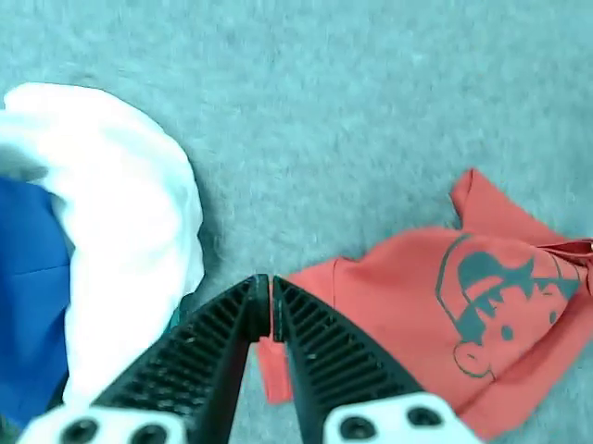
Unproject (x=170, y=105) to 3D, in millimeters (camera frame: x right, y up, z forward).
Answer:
(-112, 109, 414)

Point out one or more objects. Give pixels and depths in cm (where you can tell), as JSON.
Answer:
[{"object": "blue shirt", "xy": [28, 296]}, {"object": "white shirt", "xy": [121, 223], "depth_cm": 31.0}]

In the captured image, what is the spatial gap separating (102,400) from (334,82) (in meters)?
0.396

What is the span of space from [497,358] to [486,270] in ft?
0.215

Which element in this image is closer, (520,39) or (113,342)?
(113,342)

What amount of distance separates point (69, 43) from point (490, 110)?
43.3cm

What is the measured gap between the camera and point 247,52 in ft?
1.433

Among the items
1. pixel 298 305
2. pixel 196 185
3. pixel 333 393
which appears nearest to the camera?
pixel 333 393

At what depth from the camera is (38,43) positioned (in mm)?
435

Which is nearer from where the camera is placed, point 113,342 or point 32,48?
point 113,342

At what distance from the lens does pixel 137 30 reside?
0.442 metres

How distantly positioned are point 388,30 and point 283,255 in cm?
27.2

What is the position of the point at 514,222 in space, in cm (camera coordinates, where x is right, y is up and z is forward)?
(19.4, -0.5, 35.8)

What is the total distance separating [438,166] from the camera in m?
0.401

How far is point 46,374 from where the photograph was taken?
0.304m

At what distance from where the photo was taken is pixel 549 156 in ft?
1.333

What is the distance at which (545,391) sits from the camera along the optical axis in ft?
1.064

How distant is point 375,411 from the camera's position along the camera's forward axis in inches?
3.01
